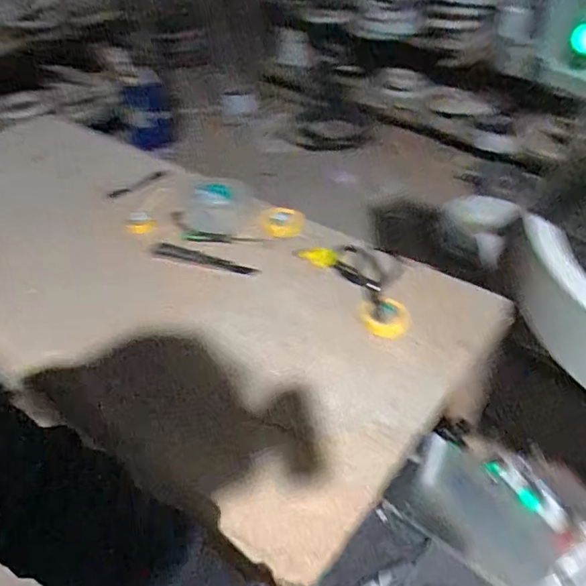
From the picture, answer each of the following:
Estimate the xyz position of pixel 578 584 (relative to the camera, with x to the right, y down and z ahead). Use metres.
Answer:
(0.451, 0.462, 0.843)

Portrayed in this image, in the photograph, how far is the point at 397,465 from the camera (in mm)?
591

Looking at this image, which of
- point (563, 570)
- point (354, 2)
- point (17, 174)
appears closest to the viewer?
point (563, 570)

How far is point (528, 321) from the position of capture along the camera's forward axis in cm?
76.4

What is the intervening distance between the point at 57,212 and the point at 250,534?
2.507ft

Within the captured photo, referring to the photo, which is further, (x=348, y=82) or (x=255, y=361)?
(x=348, y=82)

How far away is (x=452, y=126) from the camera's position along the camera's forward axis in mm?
2329

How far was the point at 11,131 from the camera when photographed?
39.98 inches

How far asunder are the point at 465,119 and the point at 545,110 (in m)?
0.32

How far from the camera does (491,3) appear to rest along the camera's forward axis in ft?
5.22

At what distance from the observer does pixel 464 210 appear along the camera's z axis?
2.24 meters

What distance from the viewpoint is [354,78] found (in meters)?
2.33

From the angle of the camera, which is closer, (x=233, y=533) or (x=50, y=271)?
(x=233, y=533)

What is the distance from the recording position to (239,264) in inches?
34.29

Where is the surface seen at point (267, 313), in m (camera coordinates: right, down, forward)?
(-0.038, 0.030, 0.781)

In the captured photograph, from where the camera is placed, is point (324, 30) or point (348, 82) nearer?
point (324, 30)

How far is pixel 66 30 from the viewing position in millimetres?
1593

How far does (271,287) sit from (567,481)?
559 millimetres

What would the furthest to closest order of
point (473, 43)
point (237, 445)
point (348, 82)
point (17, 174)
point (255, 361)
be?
point (348, 82) → point (473, 43) → point (17, 174) → point (255, 361) → point (237, 445)

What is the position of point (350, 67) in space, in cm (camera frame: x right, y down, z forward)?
(24.0, -94.6, 223.1)

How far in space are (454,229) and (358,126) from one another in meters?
0.73

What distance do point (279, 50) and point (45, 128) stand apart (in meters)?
1.80

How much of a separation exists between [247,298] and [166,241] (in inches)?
7.87
